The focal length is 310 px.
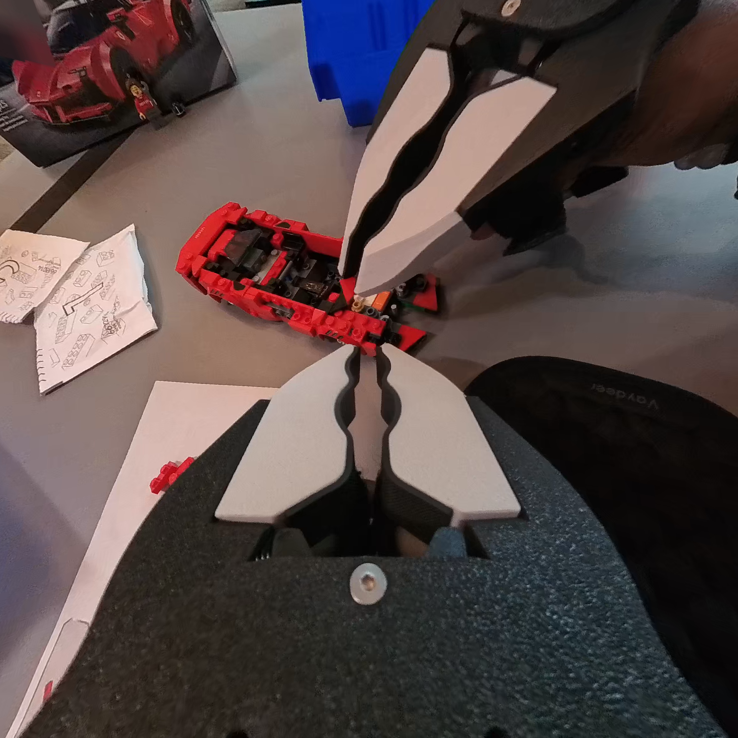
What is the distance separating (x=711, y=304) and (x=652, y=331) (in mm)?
33

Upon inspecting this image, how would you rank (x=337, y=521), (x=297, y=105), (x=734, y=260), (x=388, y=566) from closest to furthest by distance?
(x=388, y=566), (x=337, y=521), (x=734, y=260), (x=297, y=105)

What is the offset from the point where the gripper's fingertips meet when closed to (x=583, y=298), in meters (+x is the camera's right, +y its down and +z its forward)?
(0.121, -0.031, 0.030)

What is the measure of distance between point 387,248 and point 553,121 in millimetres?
62

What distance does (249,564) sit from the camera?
0.173 feet

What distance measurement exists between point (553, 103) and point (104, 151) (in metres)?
0.48

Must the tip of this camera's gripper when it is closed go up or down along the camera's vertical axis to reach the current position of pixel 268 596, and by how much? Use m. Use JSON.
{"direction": "down", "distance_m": 0.044}

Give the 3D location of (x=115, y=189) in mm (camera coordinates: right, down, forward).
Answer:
(-264, -187, 322)

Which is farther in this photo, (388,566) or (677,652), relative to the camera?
(677,652)

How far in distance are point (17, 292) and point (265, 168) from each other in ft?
0.80

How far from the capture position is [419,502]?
0.220ft

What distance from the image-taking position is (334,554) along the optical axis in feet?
0.47

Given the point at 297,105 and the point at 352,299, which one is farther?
the point at 297,105

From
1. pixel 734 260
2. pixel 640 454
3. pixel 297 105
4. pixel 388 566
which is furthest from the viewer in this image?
pixel 297 105

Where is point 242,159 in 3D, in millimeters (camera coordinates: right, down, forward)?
(-122, -202, 299)

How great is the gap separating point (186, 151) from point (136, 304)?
0.20 meters

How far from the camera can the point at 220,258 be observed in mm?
213

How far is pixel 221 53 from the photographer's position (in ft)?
1.11

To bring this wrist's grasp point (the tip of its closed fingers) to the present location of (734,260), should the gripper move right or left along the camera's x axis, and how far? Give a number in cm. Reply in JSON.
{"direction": "right", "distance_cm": 19.6}

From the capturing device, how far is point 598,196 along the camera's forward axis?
201 millimetres

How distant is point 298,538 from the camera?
0.06m

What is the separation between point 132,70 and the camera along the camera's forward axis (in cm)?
32.9

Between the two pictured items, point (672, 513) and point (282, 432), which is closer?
point (282, 432)

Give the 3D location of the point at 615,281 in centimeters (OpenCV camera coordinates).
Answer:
(13.9, -5.0, 17.5)

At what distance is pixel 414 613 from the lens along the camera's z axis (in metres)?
0.05

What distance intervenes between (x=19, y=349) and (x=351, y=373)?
30.7 centimetres

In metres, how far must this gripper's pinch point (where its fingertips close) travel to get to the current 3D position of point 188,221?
0.24
